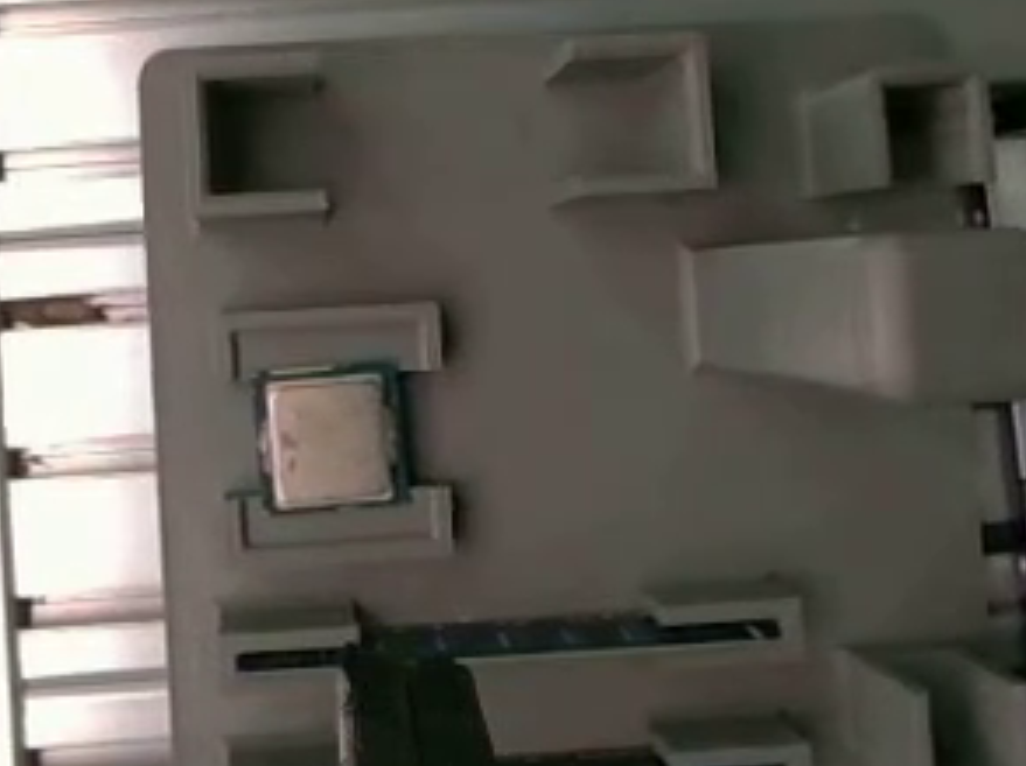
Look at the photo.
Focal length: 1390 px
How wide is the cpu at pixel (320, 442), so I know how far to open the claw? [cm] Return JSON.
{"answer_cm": 4}
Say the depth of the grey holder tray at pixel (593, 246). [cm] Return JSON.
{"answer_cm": 37}
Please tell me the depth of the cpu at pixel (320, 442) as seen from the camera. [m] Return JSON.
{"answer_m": 0.35}
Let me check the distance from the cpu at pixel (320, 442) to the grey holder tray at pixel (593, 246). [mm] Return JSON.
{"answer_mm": 89}
